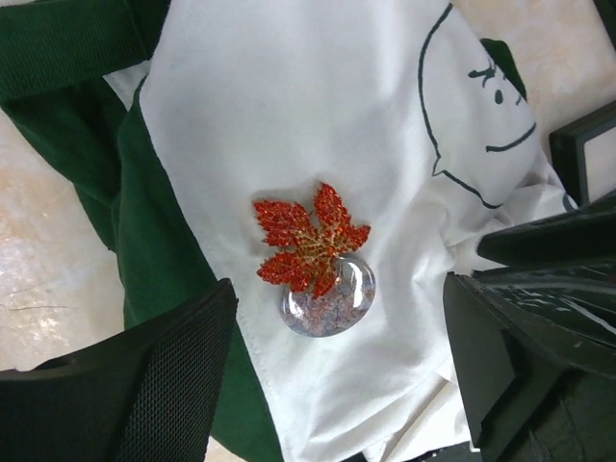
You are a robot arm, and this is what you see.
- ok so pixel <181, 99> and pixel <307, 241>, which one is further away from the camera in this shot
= pixel <307, 241>
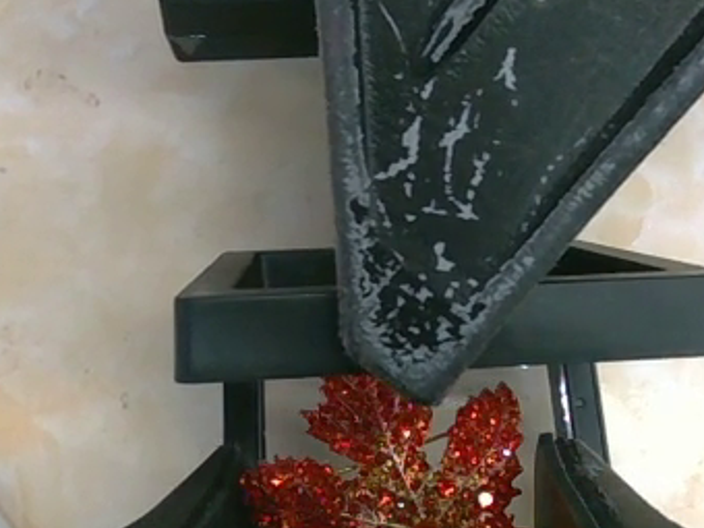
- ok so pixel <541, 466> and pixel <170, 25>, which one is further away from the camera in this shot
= pixel <170, 25>
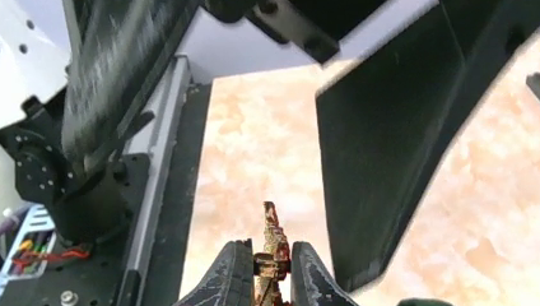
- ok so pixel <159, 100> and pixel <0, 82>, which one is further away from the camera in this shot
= pixel <159, 100>
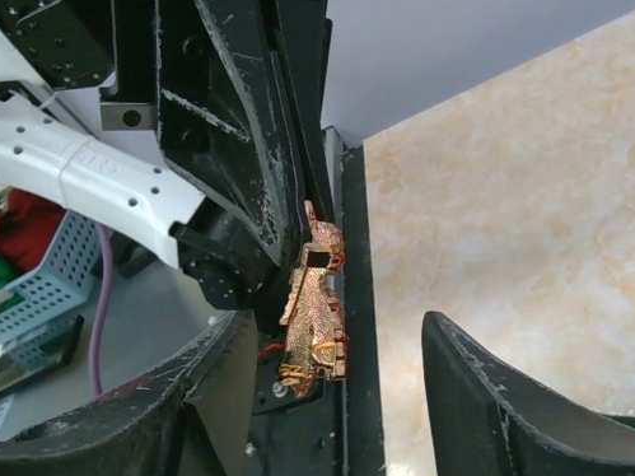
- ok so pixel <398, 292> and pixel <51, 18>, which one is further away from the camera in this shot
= pixel <398, 292>
